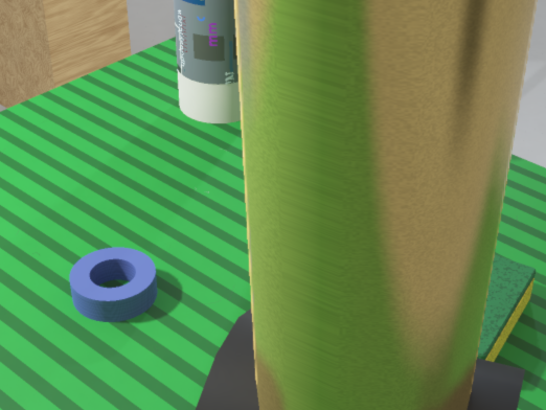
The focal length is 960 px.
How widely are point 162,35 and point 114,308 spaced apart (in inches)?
90.95

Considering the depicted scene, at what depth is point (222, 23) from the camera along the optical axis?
0.822 m

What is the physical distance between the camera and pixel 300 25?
0.706ft

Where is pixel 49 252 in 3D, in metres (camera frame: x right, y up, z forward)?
(-0.166, -0.036, 0.720)

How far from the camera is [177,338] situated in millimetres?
644

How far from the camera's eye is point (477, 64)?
0.717 feet

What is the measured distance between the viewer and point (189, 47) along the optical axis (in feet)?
2.763

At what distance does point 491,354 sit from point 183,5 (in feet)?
1.327

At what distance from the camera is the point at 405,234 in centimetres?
24.5

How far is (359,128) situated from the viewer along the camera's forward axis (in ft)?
0.740

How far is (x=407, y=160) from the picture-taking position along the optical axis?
0.755ft

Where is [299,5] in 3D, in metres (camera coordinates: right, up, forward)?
(0.006, 0.044, 0.212)

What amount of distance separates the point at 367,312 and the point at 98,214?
0.521 metres

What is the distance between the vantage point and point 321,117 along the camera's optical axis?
228 mm

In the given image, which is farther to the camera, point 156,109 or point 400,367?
point 156,109

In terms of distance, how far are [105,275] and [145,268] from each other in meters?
0.035

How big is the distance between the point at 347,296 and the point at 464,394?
76 mm

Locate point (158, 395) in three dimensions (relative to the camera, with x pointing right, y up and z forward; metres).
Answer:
(-0.072, -0.119, 0.601)

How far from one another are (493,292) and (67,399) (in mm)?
286
